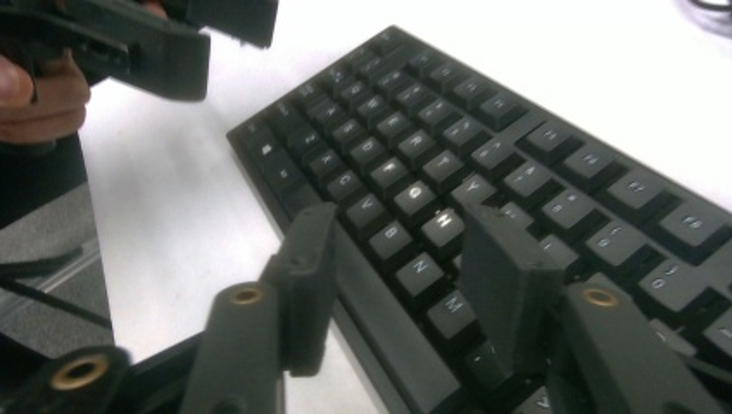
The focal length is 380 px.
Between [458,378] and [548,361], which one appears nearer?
[548,361]

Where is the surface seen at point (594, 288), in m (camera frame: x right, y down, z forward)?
(0.041, 0.015, 0.066)

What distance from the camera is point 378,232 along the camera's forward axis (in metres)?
0.152

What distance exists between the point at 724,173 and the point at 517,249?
14.1cm

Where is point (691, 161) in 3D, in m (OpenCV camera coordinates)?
(0.138, -0.019, 0.158)

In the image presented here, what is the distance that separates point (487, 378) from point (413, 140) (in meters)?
0.105

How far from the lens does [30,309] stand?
106.2cm

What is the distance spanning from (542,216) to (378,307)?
0.069 metres

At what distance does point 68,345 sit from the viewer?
3.150ft

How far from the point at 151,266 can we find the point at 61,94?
93 millimetres

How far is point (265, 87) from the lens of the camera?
0.271 m

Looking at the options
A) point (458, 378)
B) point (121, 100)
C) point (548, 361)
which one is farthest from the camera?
point (121, 100)

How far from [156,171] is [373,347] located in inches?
7.70

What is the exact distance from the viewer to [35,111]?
0.578 ft

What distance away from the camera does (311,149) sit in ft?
0.630

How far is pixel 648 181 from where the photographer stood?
0.132 m

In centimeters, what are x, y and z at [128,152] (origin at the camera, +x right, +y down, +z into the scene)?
(-16.9, -3.9, 26.6)

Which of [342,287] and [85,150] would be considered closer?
[342,287]

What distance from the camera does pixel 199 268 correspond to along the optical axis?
19.1cm

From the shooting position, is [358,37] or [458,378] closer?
[458,378]

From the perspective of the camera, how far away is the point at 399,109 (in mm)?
194

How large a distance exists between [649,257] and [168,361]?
136 mm

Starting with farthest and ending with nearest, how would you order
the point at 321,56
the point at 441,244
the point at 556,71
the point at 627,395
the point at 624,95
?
the point at 321,56
the point at 556,71
the point at 624,95
the point at 441,244
the point at 627,395
